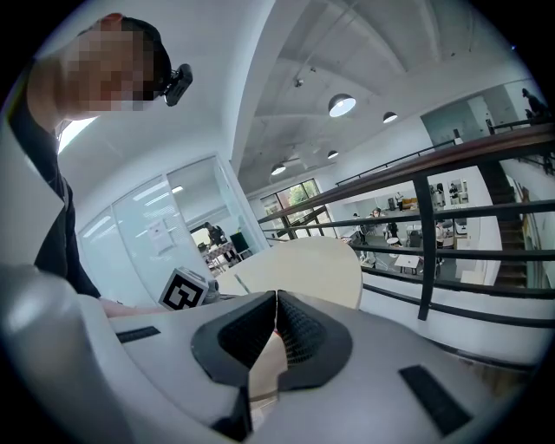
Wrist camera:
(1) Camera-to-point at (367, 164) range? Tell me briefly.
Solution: 531 cm, roughly.
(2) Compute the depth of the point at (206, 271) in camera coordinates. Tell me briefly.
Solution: That's 183 cm.
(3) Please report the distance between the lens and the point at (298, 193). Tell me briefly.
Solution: Maybe 674 cm.
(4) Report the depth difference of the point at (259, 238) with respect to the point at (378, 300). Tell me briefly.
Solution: Depth difference is 158 cm.
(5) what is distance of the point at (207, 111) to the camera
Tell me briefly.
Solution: Close to 185 cm.
